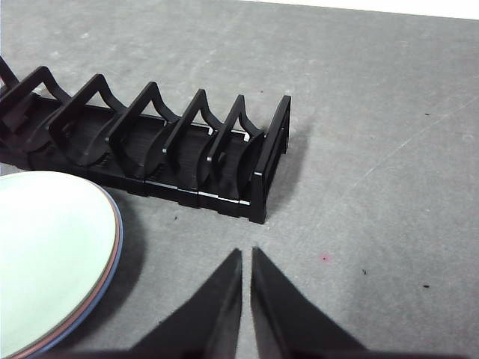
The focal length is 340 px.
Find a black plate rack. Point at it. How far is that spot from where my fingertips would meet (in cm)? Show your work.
Where the fingertips would meet: at (248, 259), depth ≈ 12.3 cm
Black plate rack: at (210, 164), depth ≈ 31.3 cm
Ahead = object depth − fingertip depth = 31.3 − 12.3 = 19.0 cm
Right of the fingertips ≈ -3.3 cm
Down from the fingertips ≈ -4.2 cm
Total distance = √(ahead² + right² + down²) = √(19.0² + (-3.3)² + (-4.2)²) = 19.7 cm
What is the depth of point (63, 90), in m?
0.47
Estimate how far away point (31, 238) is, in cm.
32.9
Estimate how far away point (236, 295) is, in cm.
9.9
